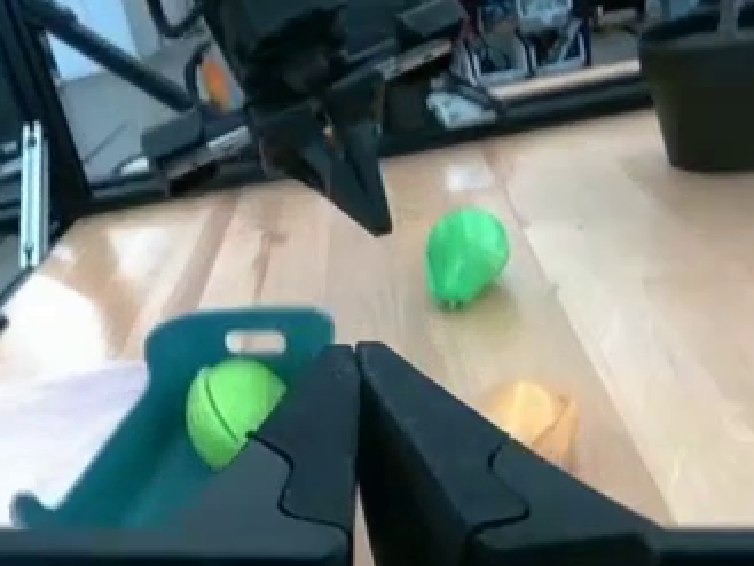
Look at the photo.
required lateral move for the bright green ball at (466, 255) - right
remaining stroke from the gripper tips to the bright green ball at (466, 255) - 31.1 cm
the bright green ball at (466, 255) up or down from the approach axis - down
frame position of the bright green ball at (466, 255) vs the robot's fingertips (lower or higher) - higher
